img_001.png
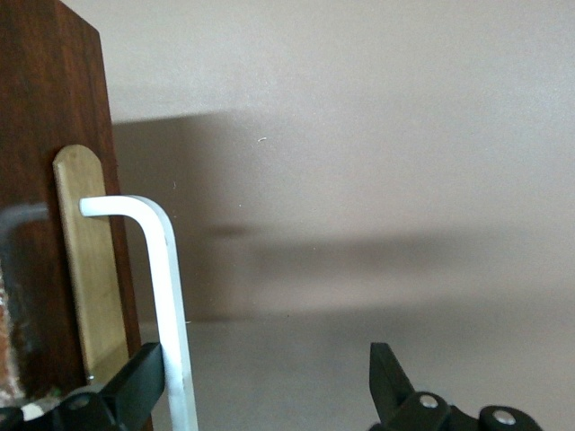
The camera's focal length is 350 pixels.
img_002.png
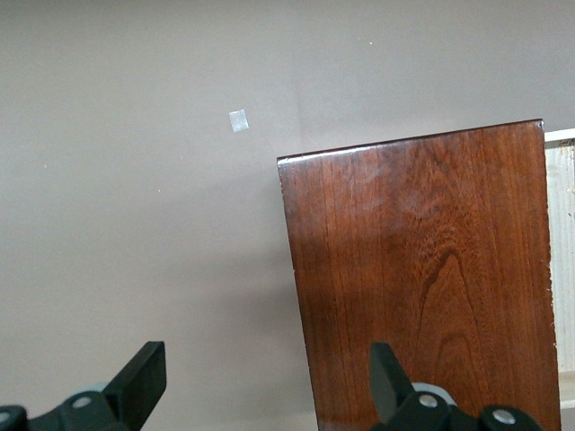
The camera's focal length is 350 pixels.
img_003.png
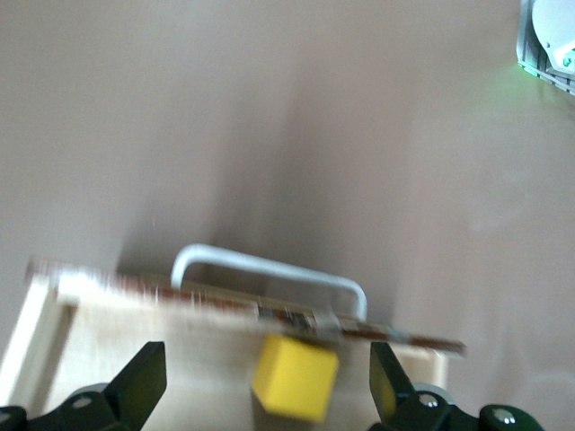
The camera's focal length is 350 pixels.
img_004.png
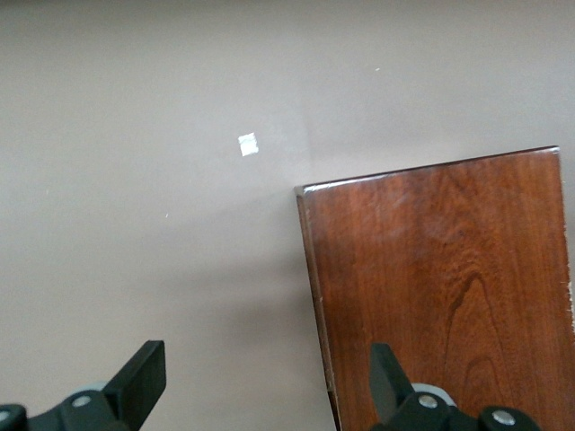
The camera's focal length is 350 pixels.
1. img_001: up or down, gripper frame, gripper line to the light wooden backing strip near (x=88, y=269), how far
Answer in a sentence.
Move 4.2 centimetres up.
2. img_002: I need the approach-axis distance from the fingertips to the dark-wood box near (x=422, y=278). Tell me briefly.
Estimated 18.2 centimetres.
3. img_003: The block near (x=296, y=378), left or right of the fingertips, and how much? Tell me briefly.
Best guess: 1.5 centimetres to the right.
